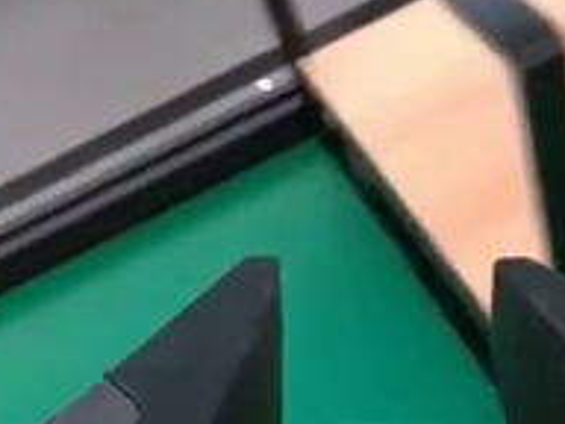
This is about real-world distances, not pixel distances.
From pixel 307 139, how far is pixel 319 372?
0.392 feet

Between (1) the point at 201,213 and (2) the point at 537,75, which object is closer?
(2) the point at 537,75

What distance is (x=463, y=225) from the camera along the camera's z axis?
30.7 centimetres

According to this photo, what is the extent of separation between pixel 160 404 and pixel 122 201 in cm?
34.6

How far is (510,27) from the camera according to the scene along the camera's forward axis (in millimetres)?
156

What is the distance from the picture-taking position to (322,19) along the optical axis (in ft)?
6.46

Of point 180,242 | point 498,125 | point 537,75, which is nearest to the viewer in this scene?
point 537,75

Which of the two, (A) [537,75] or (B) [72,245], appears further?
(B) [72,245]

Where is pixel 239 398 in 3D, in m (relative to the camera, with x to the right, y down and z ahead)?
(-0.003, 0.015, 0.078)

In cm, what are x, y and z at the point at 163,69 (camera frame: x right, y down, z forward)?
(-25.5, -30.8, 203.2)

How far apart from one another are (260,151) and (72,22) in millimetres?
1957

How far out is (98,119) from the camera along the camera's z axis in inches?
78.15

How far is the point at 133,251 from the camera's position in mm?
410

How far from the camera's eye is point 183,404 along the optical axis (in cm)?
7.3

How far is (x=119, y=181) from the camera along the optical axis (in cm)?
42.0

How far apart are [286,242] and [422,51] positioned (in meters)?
0.09

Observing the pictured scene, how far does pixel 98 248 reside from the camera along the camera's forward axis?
41.7cm

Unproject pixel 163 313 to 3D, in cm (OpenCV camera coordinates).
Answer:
(-4.7, 4.0, 38.2)

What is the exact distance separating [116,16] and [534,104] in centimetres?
215.8

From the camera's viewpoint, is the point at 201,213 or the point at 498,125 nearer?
the point at 498,125

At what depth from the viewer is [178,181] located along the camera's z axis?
41.6 cm

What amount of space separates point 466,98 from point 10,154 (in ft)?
5.84

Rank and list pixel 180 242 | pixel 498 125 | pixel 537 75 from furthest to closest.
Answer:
pixel 180 242
pixel 498 125
pixel 537 75
